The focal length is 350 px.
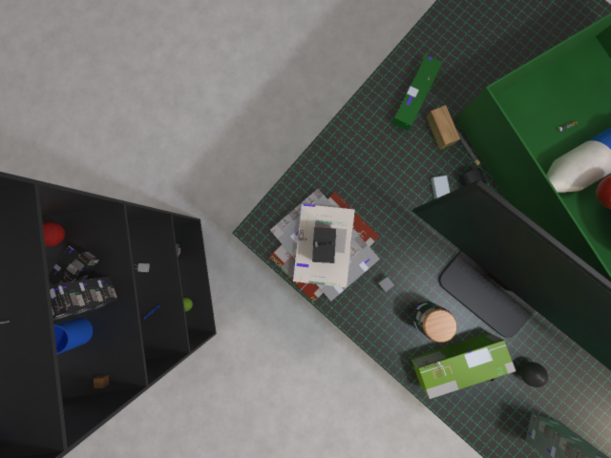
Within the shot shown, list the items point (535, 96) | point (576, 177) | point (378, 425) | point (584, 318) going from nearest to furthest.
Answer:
1. point (584, 318)
2. point (576, 177)
3. point (535, 96)
4. point (378, 425)

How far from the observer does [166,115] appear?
1648 millimetres

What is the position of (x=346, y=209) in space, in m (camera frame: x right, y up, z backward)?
(0.096, 0.046, -0.834)

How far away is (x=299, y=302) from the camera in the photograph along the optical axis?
1.57 meters

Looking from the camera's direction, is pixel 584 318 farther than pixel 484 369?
No

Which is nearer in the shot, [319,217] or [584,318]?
[584,318]

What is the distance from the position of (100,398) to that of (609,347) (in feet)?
3.75

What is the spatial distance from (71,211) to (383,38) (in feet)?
4.76

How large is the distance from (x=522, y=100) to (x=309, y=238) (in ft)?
2.05

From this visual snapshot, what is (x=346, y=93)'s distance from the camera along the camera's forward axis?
1.61 m

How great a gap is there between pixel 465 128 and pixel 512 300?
0.43 meters

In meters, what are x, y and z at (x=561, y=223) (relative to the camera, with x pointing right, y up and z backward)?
(0.525, 0.011, -0.720)

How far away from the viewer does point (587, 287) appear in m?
0.48

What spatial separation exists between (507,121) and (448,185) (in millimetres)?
192

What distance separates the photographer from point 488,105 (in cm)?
73.0

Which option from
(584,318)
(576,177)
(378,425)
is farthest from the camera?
(378,425)

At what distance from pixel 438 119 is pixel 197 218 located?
1104 millimetres

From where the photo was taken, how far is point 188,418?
5.138 ft

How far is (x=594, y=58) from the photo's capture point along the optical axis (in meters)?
0.86

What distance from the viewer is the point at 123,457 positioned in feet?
5.16

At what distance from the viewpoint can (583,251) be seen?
704mm

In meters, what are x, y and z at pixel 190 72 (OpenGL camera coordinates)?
(-0.542, 0.735, -1.653)
